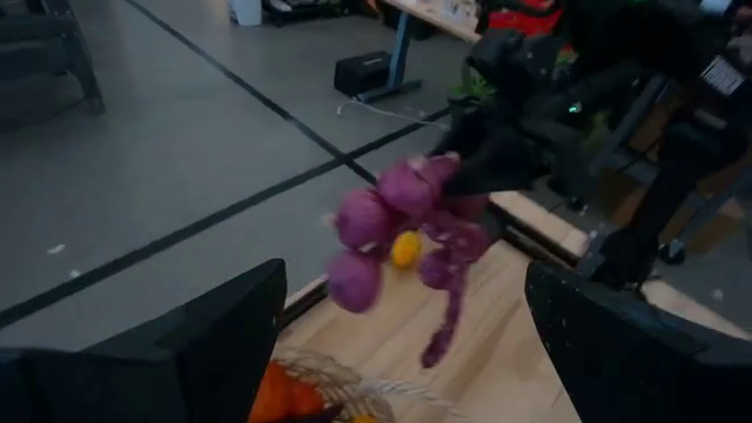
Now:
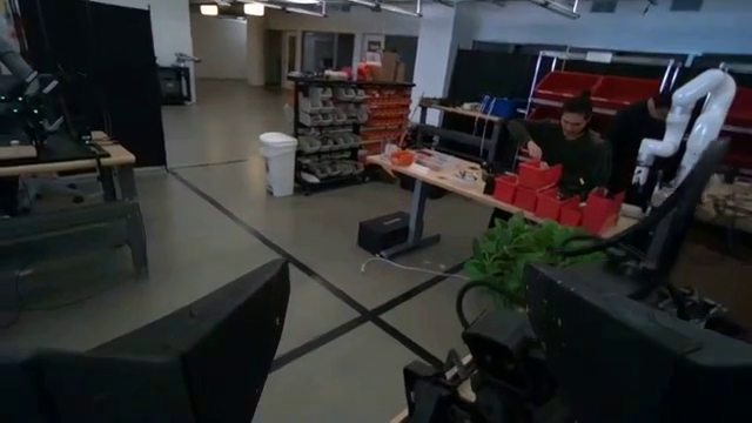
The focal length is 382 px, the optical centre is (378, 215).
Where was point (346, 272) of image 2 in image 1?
[321, 114]
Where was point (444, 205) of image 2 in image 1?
[430, 47]
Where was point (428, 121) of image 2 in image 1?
out of view
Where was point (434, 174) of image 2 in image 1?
[422, 6]
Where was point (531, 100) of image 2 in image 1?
out of view
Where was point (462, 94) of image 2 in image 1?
out of view
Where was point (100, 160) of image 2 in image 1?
out of view
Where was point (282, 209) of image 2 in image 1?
[250, 42]
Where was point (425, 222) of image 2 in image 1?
[408, 65]
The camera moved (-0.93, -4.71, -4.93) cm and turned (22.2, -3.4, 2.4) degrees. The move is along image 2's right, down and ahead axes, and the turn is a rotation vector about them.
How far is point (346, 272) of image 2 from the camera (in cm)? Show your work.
Match in image 1: (321, 114)
Lens distortion: small
Corrected for the turn = (321, 114) rotated by (-22.2, 3.4, -2.4) degrees = (344, 267)
Disparity in y = 267 − 272 = -5 px, too small to triangulate
Estimated depth ≈ 290.8 cm
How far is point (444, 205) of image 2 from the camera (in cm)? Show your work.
Match in image 1: (430, 47)
Lens distortion: small
Corrected for the turn = (430, 47) rotated by (-22.2, 3.4, -2.4) degrees = (444, 202)
Disparity in y = 202 − 205 = -3 px, too small to triangulate
Estimated depth ≈ 453.6 cm
